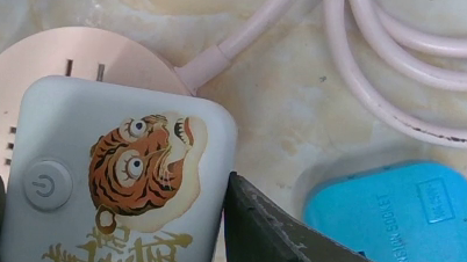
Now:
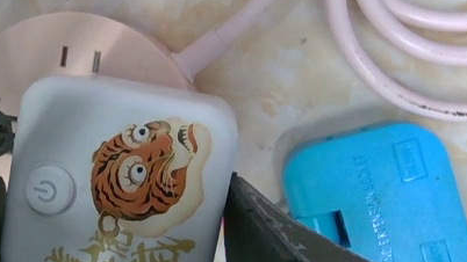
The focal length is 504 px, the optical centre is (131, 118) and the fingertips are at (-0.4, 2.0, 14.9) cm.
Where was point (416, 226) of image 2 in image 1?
out of view
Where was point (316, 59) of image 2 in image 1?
[335, 97]
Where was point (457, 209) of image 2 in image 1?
out of view
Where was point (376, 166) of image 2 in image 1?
[401, 206]
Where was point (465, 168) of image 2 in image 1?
out of view
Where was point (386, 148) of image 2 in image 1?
[410, 188]
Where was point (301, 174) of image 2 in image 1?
[322, 213]
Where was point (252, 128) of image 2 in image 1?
[271, 166]
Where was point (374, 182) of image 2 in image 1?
[398, 223]
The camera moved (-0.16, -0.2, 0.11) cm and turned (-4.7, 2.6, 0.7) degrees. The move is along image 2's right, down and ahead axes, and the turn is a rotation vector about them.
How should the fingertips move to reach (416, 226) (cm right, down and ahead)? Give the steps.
Match in image 1: out of view, so can't triangulate
Depth by eye ≈ 17.6 cm
Right of the camera ≈ 10.1 cm
Down from the camera ≈ 3.8 cm
Offset = (right, down, depth) − fingertips = (10.1, 3.8, 17.6) − (-0.4, 2.0, 14.9) = (10.5, 1.8, 2.7) cm
Between the fingers? no
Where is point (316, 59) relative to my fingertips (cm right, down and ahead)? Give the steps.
Match in image 1: (335, 97)
Lens distortion: small
Corrected for the turn = (335, 97) rotated by (4.7, -2.6, -0.7) degrees = (310, 54)
Parallax in x = 310 − 316 = -6 px, too small to triangulate
Depth by eye ≈ 19.4 cm
Right of the camera = (x − centre x) × depth ÷ focal length = (316 − 131) × 19.4 ÷ 504 = 7.1 cm
Down from the camera = (y − centre y) × depth ÷ focal length = (59 − 118) × 19.4 ÷ 504 = -2.3 cm
Offset = (right, down, depth) − fingertips = (7.1, -2.3, 19.4) − (-0.4, 2.0, 14.9) = (7.5, -4.3, 4.5) cm
Between the fingers? no
